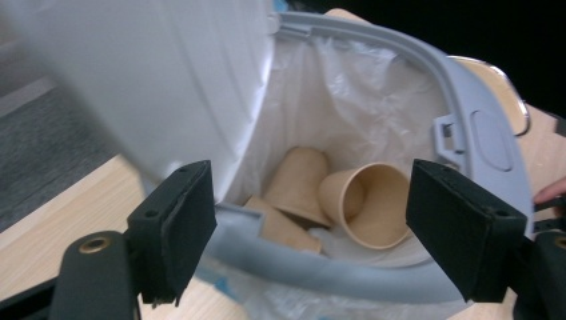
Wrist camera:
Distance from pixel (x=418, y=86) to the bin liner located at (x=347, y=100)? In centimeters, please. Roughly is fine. 6 cm.
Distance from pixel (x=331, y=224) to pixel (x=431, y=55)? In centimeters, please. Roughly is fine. 19 cm.
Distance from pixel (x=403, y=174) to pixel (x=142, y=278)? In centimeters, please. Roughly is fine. 24 cm.
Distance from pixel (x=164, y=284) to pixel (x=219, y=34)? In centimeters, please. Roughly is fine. 12 cm.
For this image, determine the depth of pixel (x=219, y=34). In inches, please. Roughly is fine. 6 in.
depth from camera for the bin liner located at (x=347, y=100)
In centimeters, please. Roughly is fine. 26 cm.
